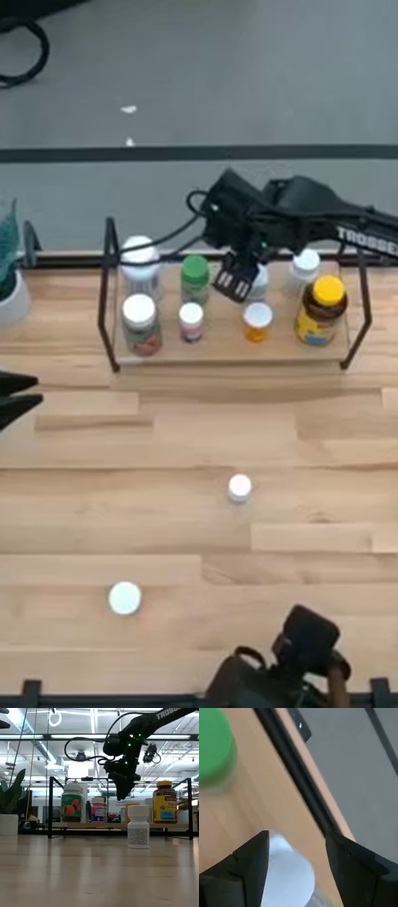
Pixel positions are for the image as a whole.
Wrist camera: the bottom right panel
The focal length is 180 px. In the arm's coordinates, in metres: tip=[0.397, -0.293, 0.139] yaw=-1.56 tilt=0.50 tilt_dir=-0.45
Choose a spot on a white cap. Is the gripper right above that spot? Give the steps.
White cap: pixel (289, 872)
Going straight down, the gripper lands at: (272, 830)
Error right in the image: about -0.004 m
Error up in the image: about -0.023 m
Image right, in the arm's axes = (cos(yaw), sin(yaw)) = (cos(-1.56), sin(-1.56)) = (0.011, -1.000)
Image up, in the arm's axes = (-sin(yaw), cos(yaw)) = (1.000, 0.011)
Move = error right * image right + error up * image up = -0.004 * (0.011, -1.000) + (-0.023) * (1.000, 0.011) = (-0.023, 0.004) m
New position = tip + move = (0.397, -0.293) + (-0.023, 0.004) = (0.374, -0.289) m
Distance to move = sqrt((-0.023)^2 + 0.004^2) = 0.023 m
Lined up (within 0.02 m)? 0.023 >= 0.02, so no
